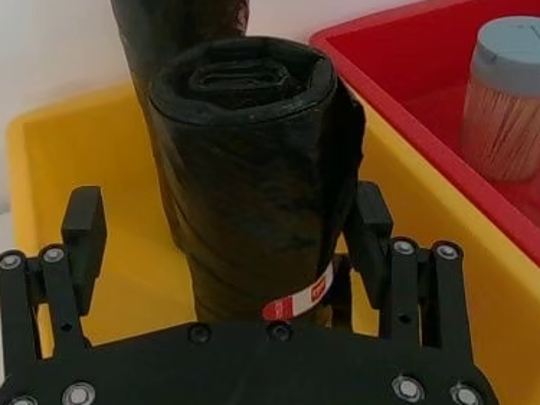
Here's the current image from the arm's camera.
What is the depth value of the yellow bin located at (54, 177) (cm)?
Roughly 32.3 cm.

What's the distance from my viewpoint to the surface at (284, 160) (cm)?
13.9 cm or so.

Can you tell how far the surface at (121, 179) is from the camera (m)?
Around 0.346 m.

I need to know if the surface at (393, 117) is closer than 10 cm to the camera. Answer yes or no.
No

